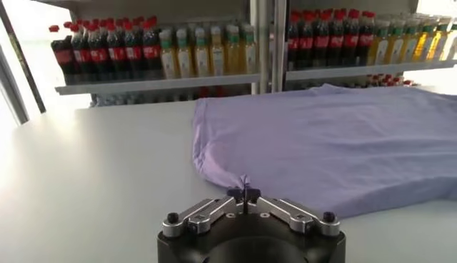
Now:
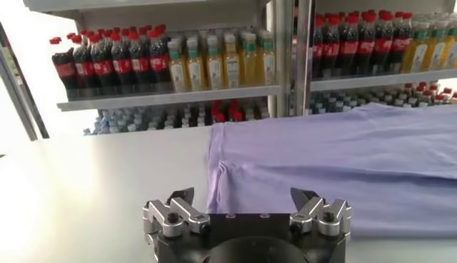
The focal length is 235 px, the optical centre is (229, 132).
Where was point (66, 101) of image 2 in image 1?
[63, 85]
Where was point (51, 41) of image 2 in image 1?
[50, 29]
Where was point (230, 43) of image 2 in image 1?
[216, 35]
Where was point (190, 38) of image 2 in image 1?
[179, 29]
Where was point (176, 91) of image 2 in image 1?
[167, 77]
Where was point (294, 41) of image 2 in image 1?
[272, 35]
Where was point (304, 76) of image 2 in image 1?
[280, 66]
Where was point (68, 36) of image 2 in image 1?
[65, 25]
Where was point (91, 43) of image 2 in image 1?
[88, 32]
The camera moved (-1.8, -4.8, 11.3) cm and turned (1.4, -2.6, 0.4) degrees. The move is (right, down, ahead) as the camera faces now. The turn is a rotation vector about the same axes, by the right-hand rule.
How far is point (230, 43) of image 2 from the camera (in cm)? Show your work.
Same point in image 1: (216, 35)
Lens distortion: small
With the camera's turn undone = (216, 35) rotated by (-1.4, 2.6, -0.4) degrees = (226, 42)
Disparity in x = 226 − 230 = -4 px, too small to triangulate
Depth ≈ 89.1 cm
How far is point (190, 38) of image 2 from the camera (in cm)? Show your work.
Same point in image 1: (179, 29)
Lens distortion: small
With the camera's turn undone = (179, 29) rotated by (-1.4, 2.6, -0.4) degrees = (190, 37)
Disparity in y = 37 − 38 = -1 px, too small to triangulate
Depth ≈ 92.2 cm
